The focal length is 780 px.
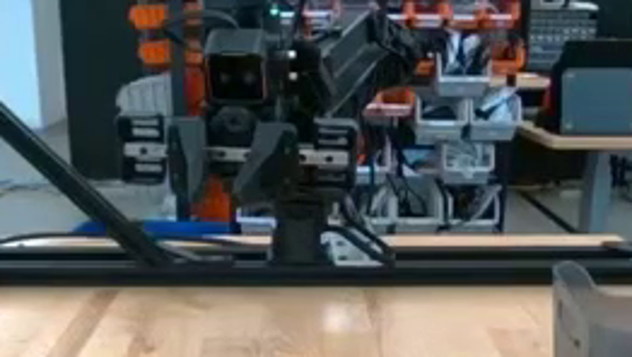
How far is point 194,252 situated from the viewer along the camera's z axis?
788 mm

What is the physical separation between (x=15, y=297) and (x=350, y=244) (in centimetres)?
33.2

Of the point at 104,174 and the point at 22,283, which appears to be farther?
the point at 104,174

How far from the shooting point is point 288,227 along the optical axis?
0.76 meters

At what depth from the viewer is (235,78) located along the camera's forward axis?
23.36 inches

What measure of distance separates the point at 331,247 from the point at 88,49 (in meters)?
4.10

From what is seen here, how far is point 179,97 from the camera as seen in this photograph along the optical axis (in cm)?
275.9

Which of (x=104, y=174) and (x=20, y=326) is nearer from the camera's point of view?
(x=20, y=326)

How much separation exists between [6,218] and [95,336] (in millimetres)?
3617

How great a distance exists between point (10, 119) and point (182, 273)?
214 millimetres

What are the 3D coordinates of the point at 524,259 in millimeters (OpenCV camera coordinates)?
(210, 83, 797)

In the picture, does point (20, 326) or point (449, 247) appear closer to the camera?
point (20, 326)

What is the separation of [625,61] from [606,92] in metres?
0.10

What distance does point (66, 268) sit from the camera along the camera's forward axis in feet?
2.46

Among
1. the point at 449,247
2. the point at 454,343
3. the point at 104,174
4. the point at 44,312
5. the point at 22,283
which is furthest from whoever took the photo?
the point at 104,174

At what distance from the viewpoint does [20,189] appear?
14.923 ft

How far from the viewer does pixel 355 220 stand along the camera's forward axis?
2.610ft

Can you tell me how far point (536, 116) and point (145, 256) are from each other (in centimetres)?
189.0

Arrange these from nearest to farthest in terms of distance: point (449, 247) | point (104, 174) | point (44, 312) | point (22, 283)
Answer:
1. point (44, 312)
2. point (22, 283)
3. point (449, 247)
4. point (104, 174)

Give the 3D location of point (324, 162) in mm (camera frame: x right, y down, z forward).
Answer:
(5, -11, 605)

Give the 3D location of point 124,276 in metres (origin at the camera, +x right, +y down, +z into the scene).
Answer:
(-0.188, 0.096, 0.750)

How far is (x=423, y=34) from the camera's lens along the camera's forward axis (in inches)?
91.93

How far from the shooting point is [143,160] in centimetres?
60.0
